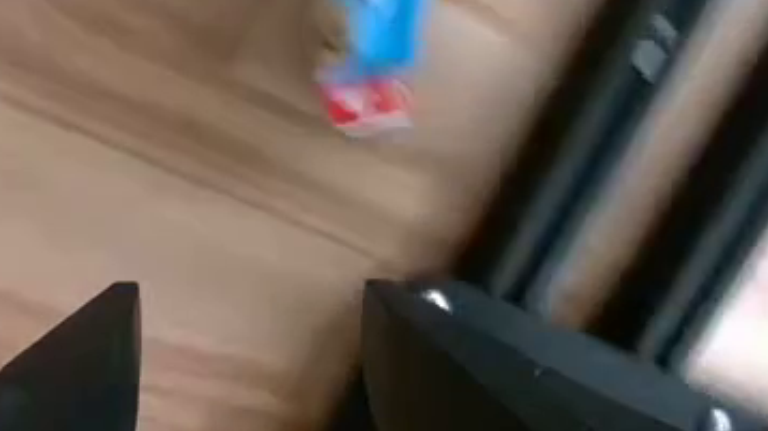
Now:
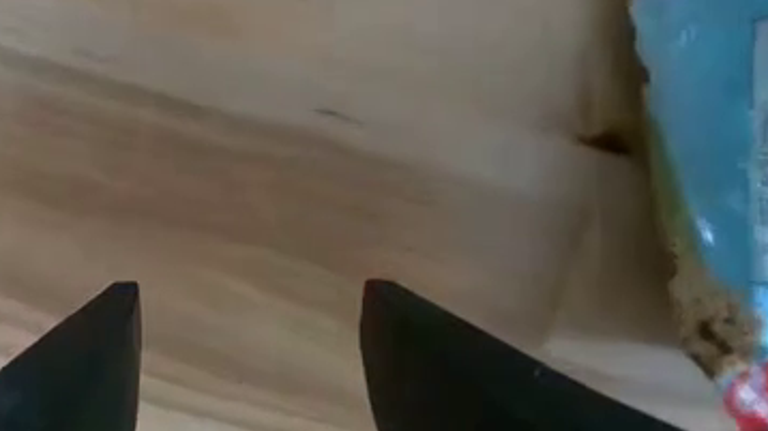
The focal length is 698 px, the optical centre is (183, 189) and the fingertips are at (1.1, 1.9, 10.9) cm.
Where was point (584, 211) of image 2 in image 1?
out of view
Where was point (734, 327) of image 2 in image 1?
[342, 36]
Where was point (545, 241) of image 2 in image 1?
out of view
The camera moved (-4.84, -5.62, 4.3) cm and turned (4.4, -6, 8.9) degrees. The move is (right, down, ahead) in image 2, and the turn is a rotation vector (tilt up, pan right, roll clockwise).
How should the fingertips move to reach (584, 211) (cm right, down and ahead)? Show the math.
Match in image 1: out of view, so can't triangulate
Depth ≈ 14.6 cm
Right of the camera = (x - centre x) · depth / focal length = (584 - 183) · 14.6 / 698 = 8.4 cm
Down from the camera = (y - centre y) · depth / focal length = (211 - 189) · 14.6 / 698 = 0.5 cm
From the fingertips = (right, down, depth) - fingertips = (8.4, 0.5, 14.6) - (1.1, 1.9, 10.9) = (7.3, -1.4, 3.7) cm
If I closed now, would that point be between the fingertips? no
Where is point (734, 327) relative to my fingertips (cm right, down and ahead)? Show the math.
Match in image 1: (342, 36)
Lens distortion: small
With the camera's turn undone = (342, 36) rotated by (-4.4, 6, -8.9) degrees = (396, 59)
Disparity in x = 396 - 734 = -338 px
Pixels from centre = 396 - 183 = 213 px
Depth = (focal length · move right - pixels from centre · move ahead) / disparity = (698 · (-4.84) - 213 · 4.3) / (-338) = (-3378.32 - 915.9) / (-338) = -4294.22 / (-338) = 12.7 cm
Right of the camera ≈ 10.2 cm
Down from the camera ≈ 2.5 cm
From the fingertips = (right, down, depth) - fingertips = (10.2, 2.5, 12.7) - (1.1, 1.9, 10.9) = (9.1, 0.6, 1.8) cm
If I closed now, would that point be between the fingertips? no
